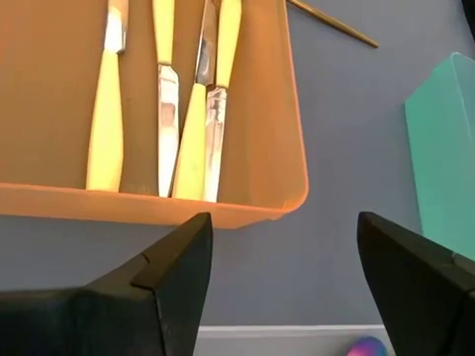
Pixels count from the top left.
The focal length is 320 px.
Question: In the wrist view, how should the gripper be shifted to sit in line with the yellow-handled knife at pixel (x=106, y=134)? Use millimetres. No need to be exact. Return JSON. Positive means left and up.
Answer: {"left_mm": 103, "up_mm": 10}

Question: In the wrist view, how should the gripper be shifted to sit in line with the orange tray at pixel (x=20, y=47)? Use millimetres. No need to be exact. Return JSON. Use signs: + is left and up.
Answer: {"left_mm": 167, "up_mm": 63}

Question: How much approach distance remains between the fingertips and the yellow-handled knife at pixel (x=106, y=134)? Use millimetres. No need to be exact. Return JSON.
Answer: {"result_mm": 104}

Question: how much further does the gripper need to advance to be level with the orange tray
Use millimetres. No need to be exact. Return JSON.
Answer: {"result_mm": 136}

